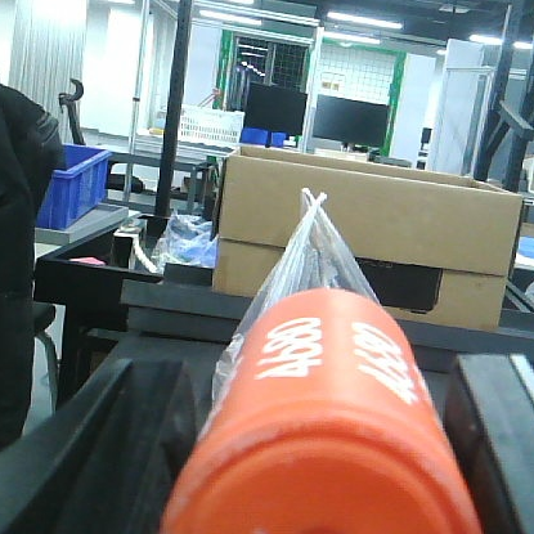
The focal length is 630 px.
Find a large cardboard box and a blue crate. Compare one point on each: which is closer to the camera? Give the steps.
Large cardboard box: pixel (417, 229), depth ≈ 95.3 cm
Blue crate: pixel (76, 188), depth ≈ 151.5 cm
Compare the depths: 95.3 < 151.5
Closer to the camera: large cardboard box
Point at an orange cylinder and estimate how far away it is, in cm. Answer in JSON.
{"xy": [322, 457], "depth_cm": 7.9}
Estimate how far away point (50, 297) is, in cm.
127.2
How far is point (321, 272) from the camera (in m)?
0.798
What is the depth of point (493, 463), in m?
0.077
